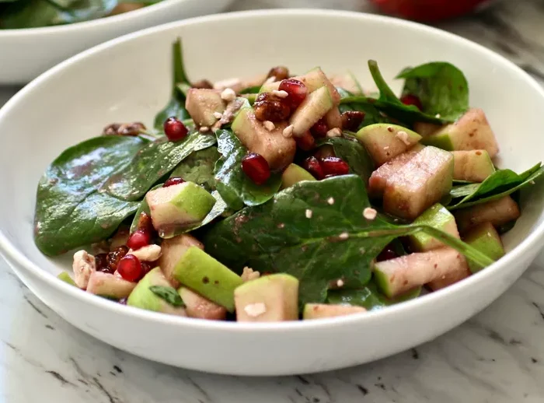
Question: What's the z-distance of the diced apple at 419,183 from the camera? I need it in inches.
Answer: Approximately 10.9 in

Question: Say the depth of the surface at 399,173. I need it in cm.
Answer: Approximately 28.2 cm

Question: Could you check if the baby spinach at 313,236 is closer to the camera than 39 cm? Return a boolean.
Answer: True

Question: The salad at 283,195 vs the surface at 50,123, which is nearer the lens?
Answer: The salad at 283,195

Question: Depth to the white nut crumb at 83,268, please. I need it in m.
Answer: Approximately 0.277 m

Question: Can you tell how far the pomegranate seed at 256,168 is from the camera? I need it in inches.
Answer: Approximately 10.9 in

